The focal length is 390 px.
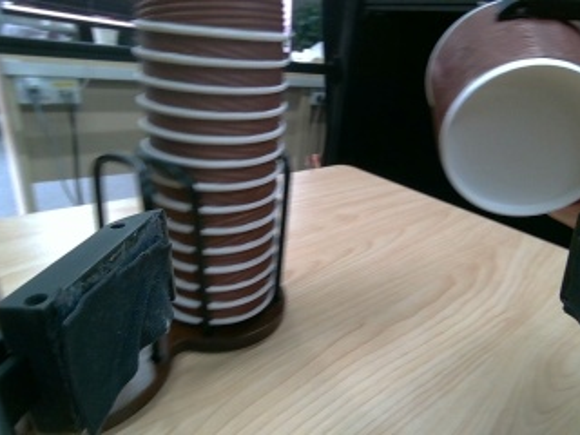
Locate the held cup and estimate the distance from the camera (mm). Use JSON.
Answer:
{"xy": [522, 109], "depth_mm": 138}

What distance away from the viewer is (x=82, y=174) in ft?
4.791

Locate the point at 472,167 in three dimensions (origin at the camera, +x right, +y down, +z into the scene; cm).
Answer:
(7.3, -2.0, 15.1)

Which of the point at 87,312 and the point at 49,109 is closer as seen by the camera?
the point at 87,312

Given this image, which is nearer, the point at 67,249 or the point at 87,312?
the point at 87,312

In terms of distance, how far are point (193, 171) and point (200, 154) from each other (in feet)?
0.036

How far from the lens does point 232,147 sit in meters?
0.226

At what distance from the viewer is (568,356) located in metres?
0.288

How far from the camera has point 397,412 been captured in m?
0.236

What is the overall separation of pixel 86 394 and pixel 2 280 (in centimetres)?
34.1

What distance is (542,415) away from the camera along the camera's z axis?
0.777 ft

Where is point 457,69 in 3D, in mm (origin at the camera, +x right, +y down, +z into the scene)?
(68, -60, 154)

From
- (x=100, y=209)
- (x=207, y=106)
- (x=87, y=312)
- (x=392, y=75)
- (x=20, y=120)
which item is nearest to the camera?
(x=87, y=312)

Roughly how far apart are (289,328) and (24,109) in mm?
1354

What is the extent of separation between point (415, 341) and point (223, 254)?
0.163m

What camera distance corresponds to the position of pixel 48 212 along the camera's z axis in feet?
1.506

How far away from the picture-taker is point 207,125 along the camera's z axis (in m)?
0.219

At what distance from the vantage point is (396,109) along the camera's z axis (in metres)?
1.550
